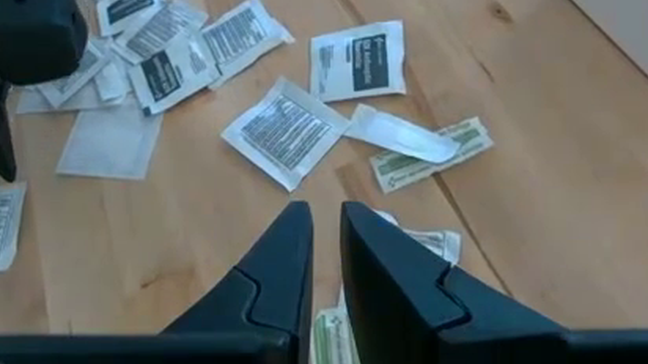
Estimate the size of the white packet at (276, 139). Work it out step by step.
Physical span: about 5.2 cm
Edges: (256, 164), (313, 97)
Span in pixels = sqrt((313 - 256)^2 + (164 - 97)^2) = 88 px
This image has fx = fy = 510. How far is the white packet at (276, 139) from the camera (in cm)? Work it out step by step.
Distance = focal length * physical span / span in pixels = 510 * 5.2 / 88 = 30.1 cm
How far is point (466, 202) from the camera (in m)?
0.25
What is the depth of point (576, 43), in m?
0.28
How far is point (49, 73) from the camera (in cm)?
25.5
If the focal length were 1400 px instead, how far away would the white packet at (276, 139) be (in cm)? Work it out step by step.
Distance = focal length * physical span / span in pixels = 1400 * 5.2 / 88 = 82.7 cm
